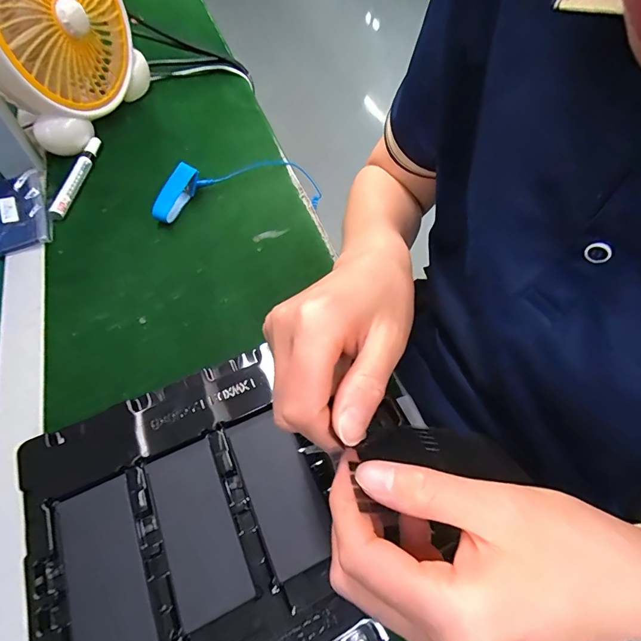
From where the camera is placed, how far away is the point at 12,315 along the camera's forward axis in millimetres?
387

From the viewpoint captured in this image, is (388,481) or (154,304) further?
(154,304)

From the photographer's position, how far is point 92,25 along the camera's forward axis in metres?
0.484

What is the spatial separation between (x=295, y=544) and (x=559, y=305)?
0.754ft

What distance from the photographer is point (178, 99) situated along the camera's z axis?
604mm

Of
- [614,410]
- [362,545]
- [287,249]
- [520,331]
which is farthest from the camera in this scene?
[287,249]

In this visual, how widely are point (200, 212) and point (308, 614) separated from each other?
1.318ft

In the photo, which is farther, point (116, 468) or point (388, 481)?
point (116, 468)

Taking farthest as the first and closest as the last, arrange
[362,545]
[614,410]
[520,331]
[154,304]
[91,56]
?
[91,56] > [154,304] > [520,331] > [614,410] > [362,545]

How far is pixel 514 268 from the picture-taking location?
248 millimetres

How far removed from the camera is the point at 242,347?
1.219 feet

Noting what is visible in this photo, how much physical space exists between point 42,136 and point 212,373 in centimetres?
39.7

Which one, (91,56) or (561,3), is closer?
(561,3)

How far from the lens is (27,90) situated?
0.438 meters

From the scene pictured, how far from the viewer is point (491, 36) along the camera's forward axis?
0.728 feet

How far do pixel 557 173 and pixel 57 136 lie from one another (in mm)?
555

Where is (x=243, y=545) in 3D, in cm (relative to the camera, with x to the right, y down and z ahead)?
(-5.2, 15.2, 26.4)

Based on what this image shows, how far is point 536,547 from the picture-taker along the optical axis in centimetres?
14.6

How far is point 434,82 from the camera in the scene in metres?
0.272

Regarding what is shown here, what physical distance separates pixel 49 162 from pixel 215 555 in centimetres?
50.7

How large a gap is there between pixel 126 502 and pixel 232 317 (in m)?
0.176

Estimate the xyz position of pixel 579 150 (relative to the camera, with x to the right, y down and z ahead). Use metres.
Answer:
(0.128, -0.084, 0.193)

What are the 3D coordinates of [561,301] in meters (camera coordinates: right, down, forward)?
(0.143, -0.011, 0.232)
